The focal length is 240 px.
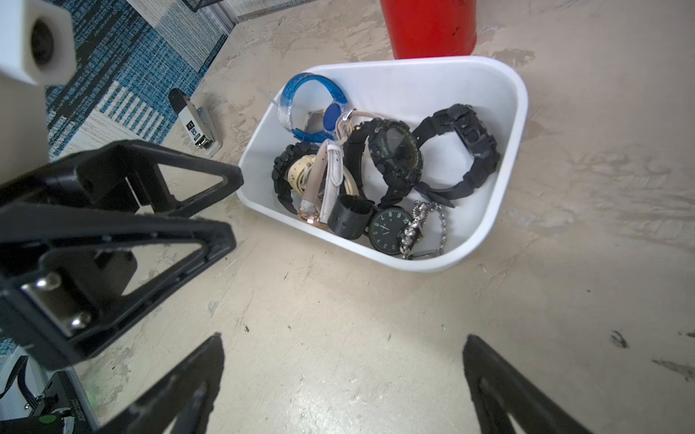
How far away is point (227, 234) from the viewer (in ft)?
0.442

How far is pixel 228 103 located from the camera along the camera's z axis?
0.475m

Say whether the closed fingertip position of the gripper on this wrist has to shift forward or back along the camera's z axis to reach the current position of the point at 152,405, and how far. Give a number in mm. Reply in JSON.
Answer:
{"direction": "back", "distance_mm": 32}

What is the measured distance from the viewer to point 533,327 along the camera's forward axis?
0.553 ft

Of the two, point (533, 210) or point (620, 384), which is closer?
point (620, 384)

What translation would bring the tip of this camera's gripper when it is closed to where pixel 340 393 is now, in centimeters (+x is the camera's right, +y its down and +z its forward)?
(-0.3, 8.8, 10.8)

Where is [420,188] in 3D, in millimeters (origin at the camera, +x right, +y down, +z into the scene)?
(67, -21, 212)

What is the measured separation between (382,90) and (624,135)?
198 millimetres

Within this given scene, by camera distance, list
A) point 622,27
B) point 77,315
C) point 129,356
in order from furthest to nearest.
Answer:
point 129,356 → point 622,27 → point 77,315

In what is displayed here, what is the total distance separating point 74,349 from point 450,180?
0.865ft

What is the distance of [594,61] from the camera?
0.217 meters

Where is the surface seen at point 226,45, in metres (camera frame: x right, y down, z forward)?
(-0.288, -0.389, 0.599)

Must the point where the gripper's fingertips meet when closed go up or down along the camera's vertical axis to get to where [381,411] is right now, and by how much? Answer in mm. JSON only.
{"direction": "down", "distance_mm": 89}

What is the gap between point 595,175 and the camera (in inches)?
7.30

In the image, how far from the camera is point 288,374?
227 millimetres

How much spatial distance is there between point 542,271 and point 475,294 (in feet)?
0.159

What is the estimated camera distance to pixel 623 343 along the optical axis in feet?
0.488

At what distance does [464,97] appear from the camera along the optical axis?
21.3 cm

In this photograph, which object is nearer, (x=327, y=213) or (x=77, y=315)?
(x=77, y=315)

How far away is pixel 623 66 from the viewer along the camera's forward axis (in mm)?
206

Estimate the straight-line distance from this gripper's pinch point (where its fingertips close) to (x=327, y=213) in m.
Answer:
0.118

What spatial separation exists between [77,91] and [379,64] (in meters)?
0.614

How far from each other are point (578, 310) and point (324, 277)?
0.645 ft

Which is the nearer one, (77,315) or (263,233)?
(77,315)

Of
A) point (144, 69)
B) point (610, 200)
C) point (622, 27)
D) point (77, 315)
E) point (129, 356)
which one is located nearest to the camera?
point (77, 315)

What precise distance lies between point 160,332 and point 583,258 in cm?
44.9

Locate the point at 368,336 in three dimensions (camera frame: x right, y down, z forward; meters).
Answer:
(0.022, 0.098, 0.210)
